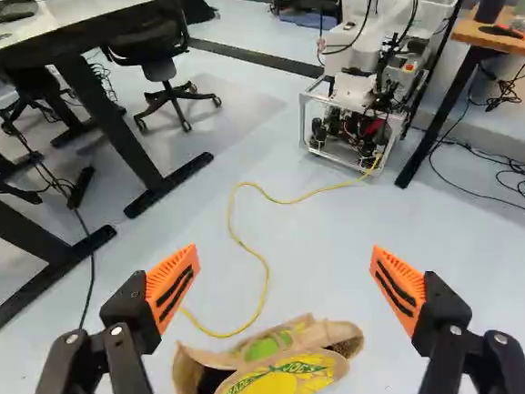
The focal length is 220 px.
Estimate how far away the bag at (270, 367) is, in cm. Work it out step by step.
Actual size ≈ 43.8 cm
Edges: (175, 389), (362, 347)
Size in pixels = √((362 - 175)² + (389 - 347)²) = 192 px
Depth = focal length × actual size / size in pixels = 220 × 43.8 / 192 = 50.2 cm
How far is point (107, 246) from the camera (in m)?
1.065
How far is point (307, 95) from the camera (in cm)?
106.9
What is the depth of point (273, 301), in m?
0.878
